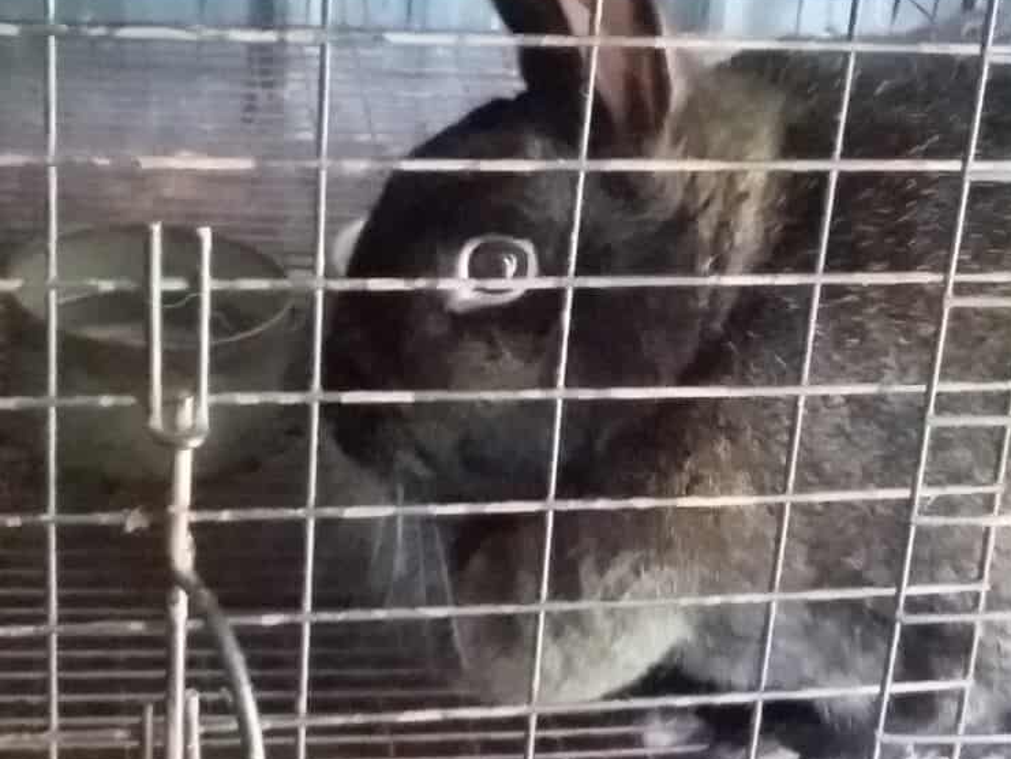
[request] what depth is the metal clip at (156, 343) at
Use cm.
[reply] Roughly 57.5 cm.
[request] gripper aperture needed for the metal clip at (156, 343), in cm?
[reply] 1.2 cm
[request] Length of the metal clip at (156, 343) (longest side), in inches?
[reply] Looks like 1.8 in.
